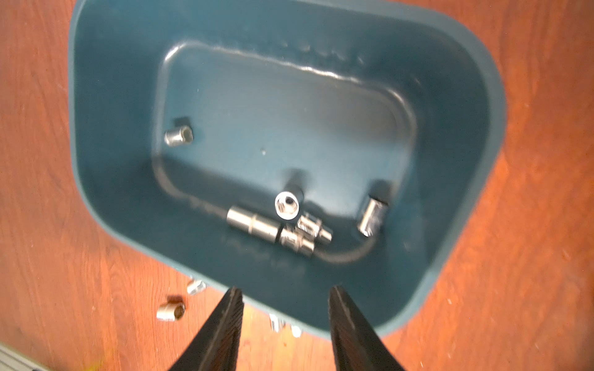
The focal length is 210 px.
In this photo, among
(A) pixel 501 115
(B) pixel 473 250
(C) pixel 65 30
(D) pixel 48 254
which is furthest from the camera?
(D) pixel 48 254

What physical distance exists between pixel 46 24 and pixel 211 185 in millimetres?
236

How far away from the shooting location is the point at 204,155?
194mm

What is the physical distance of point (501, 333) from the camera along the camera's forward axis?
0.162 metres

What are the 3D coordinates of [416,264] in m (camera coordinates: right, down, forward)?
(0.069, 0.041, 0.112)

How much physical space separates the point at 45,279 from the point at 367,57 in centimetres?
49.5

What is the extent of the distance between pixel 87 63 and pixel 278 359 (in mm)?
299

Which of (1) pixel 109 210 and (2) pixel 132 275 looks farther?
(2) pixel 132 275

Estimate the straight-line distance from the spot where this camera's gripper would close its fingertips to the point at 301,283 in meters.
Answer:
0.061

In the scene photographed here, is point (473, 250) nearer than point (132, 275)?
Yes

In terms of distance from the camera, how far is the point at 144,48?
16.8cm

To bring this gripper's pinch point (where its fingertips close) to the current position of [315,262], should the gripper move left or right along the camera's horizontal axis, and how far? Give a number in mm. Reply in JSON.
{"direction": "right", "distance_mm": 21}

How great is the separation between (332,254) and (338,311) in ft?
0.313

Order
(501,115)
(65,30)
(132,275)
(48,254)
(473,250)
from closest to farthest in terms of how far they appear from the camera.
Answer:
(501,115), (473,250), (65,30), (132,275), (48,254)

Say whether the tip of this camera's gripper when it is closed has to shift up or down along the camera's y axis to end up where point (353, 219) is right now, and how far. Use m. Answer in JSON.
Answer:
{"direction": "up", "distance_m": 0.023}

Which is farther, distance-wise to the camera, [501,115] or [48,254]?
[48,254]

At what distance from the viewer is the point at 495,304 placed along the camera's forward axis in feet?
0.521

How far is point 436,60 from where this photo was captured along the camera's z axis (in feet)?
0.325

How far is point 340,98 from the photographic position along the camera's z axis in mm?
156

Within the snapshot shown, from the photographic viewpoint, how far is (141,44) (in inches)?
6.44

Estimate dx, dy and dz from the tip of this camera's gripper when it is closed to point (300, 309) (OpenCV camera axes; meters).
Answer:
(0.007, 0.026, 0.039)

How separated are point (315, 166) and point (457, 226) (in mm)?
99

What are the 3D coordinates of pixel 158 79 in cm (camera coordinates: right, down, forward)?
(-11.9, -8.8, 18.9)

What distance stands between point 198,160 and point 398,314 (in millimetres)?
188

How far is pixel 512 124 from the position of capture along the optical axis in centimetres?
13.5

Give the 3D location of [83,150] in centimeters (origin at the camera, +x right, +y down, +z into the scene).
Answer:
(-15.6, -2.4, 15.8)

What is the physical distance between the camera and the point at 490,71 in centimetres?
8.2
